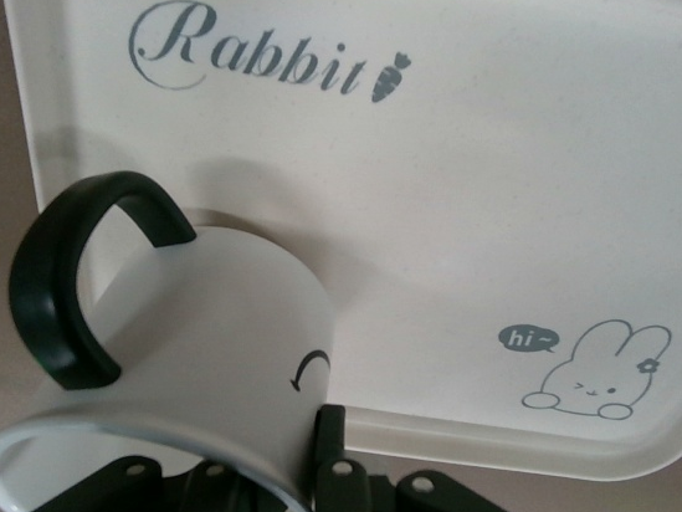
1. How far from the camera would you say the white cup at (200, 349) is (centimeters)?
12.7
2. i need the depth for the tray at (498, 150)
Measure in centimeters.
16.8
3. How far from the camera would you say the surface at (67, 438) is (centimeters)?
14.3
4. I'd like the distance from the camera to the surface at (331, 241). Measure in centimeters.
18.8
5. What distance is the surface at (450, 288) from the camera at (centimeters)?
20.0
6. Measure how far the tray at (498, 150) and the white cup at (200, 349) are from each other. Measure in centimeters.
11.8
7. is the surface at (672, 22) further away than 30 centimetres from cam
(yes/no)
No
